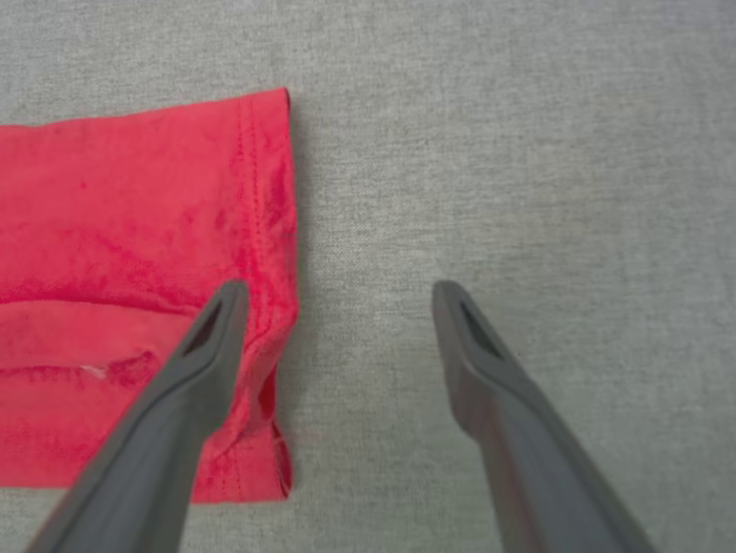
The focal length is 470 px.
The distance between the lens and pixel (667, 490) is 143 millimeters.
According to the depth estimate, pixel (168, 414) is 70 millimeters from the camera.
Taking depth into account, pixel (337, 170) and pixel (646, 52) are 109 millimeters apart.
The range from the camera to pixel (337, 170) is 156 millimeters.
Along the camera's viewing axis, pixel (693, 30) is 158 millimeters out.
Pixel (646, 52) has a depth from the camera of 157 millimeters.
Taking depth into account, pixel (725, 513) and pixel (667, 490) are 18 millimeters apart.
